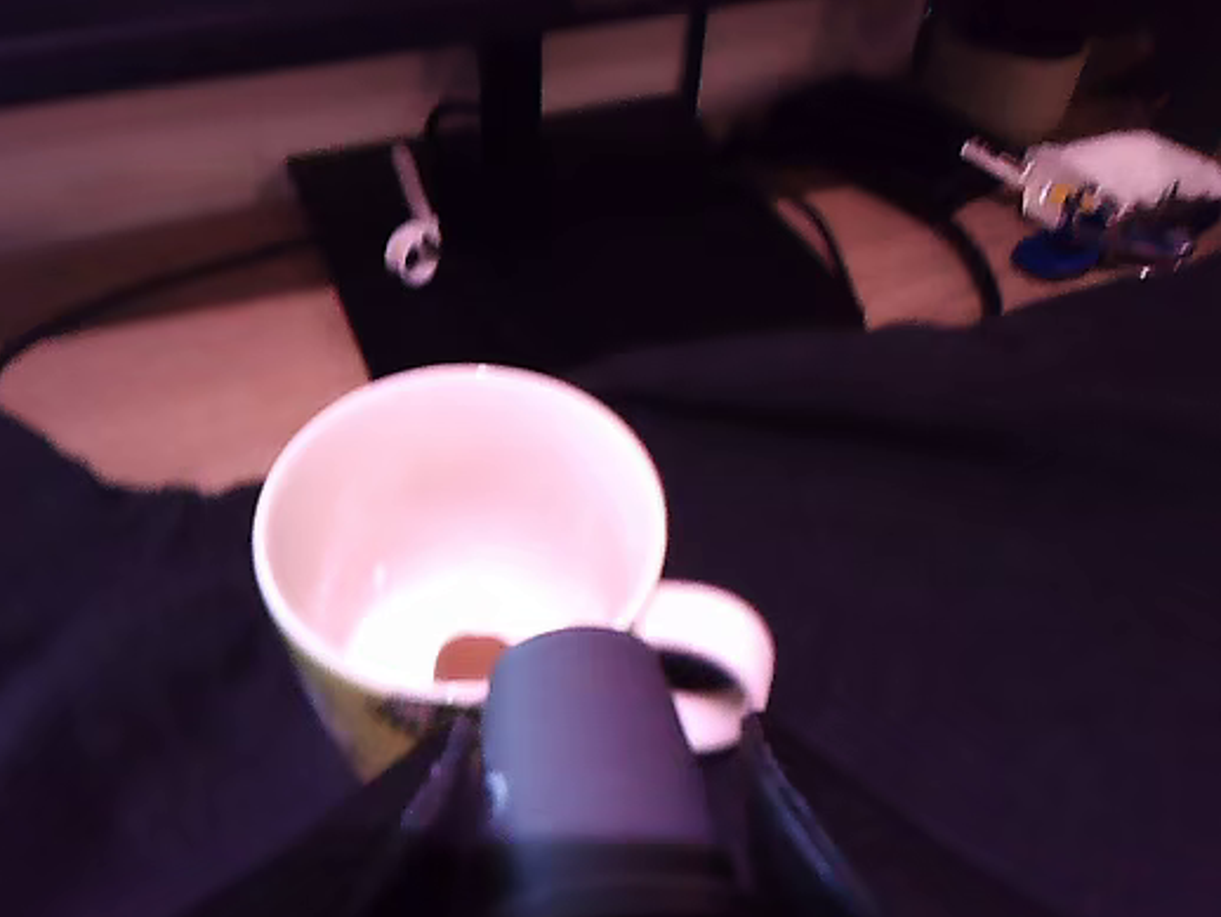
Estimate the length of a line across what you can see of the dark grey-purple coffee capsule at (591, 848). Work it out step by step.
Physical size ≈ 2.2 cm
Edge pixels: (482, 848), (722, 848)
Size in pixels = 722 - 482 = 240 px
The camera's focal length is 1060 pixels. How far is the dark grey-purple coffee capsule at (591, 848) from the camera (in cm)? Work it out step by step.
Distance from the camera = focal length × physical size / size in pixels = 1060 × 2.2 / 240 = 9.7 cm
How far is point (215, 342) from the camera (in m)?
0.383
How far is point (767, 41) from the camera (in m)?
0.499
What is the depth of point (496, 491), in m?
0.255
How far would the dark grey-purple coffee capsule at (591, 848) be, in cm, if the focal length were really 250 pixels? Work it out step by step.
Distance from the camera = focal length × physical size / size in pixels = 250 × 2.2 / 240 = 2.3 cm
